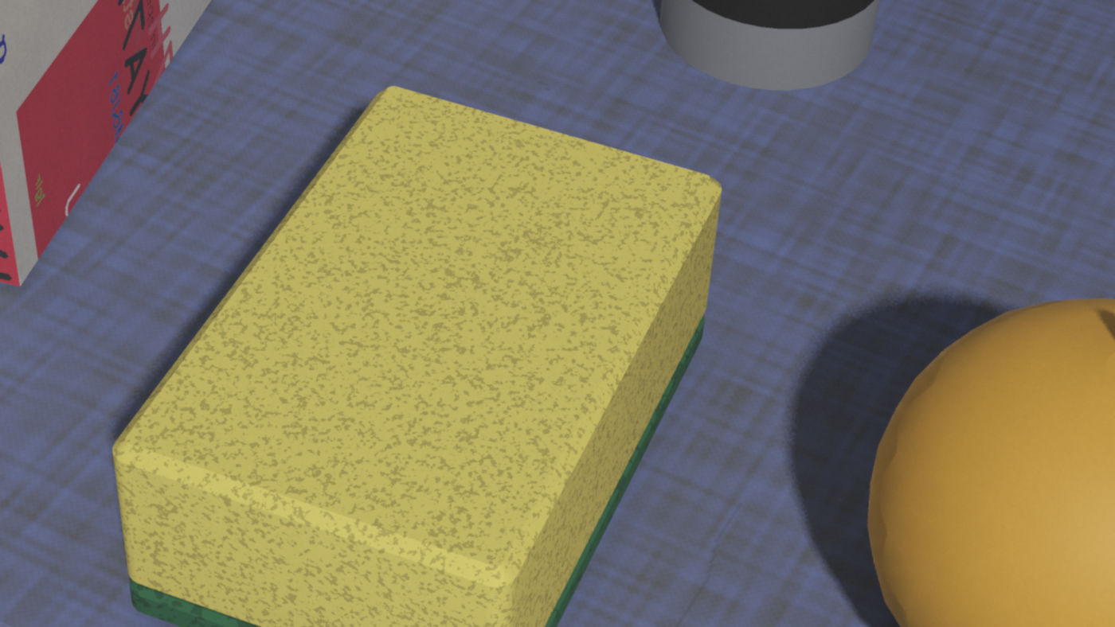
Compute the depth of the sponge at pixel (421, 383) in camera coordinates.
327 millimeters

I wonder if pixel (753, 97) is further away from the camera than pixel (980, 402). Write 1 for yes and 0 for no.
1

Say the depth of pixel (979, 522).
299 millimeters

When you look at this picture and think about how far things are from the camera, which would you say is nearer, pixel (812, 74) or pixel (273, 405)?
pixel (273, 405)

How much distance separates the camera from pixel (1050, 282)?
405 millimeters

what is distance of pixel (324, 72) to the camera
440 millimeters

For the log: distance between the sponge at pixel (421, 383) and pixel (979, 522)?
83 millimeters

